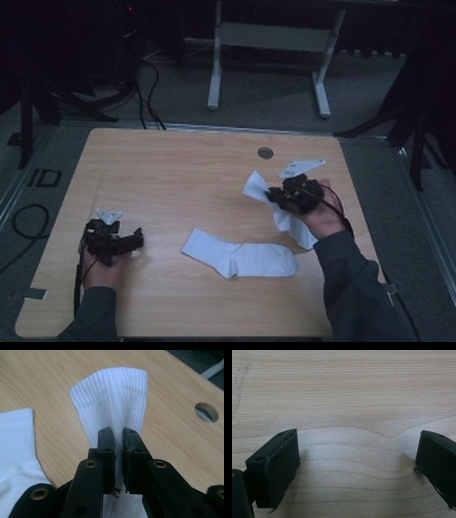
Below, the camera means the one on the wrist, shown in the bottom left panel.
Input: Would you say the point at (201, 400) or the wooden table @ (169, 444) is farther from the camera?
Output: the point at (201, 400)
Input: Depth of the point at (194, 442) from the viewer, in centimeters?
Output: about 28.3 centimeters
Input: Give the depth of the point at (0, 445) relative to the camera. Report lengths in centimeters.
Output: about 22.2 centimeters
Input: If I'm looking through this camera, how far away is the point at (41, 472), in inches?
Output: about 8.4 inches
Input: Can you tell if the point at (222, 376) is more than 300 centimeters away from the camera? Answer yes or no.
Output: no
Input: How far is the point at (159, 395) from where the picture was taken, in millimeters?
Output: about 321 millimeters
